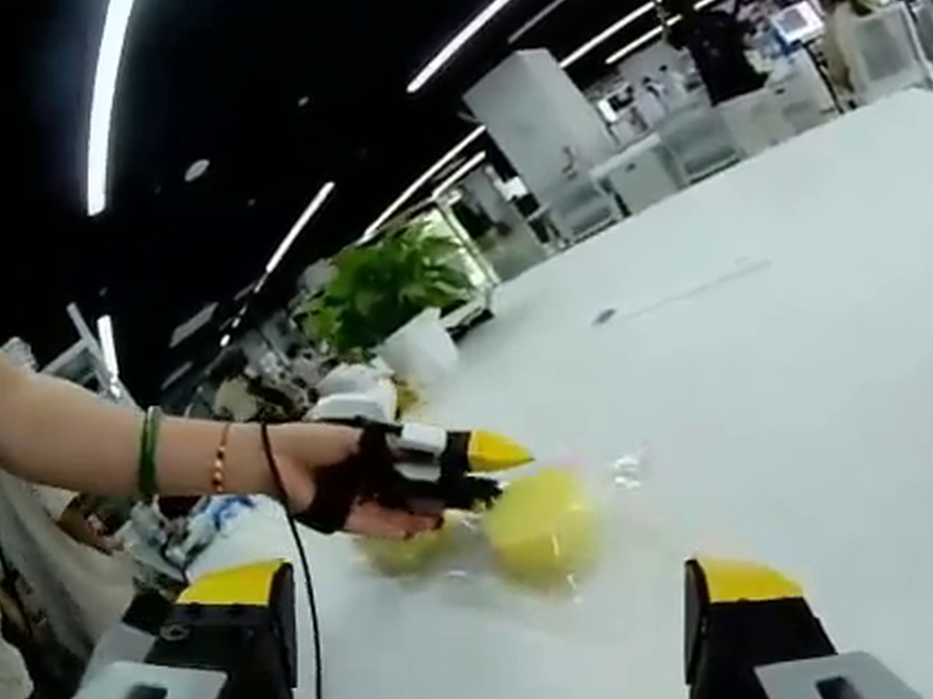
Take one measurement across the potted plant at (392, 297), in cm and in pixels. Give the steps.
Real span ≈ 29.6 cm
Edge pixels: (373, 354), (419, 221)
Span in the image = √((419 - 373)² + (354 - 221)²) = 141 px
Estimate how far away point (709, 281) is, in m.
0.506
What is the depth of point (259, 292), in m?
5.531
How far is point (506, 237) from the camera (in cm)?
545.5
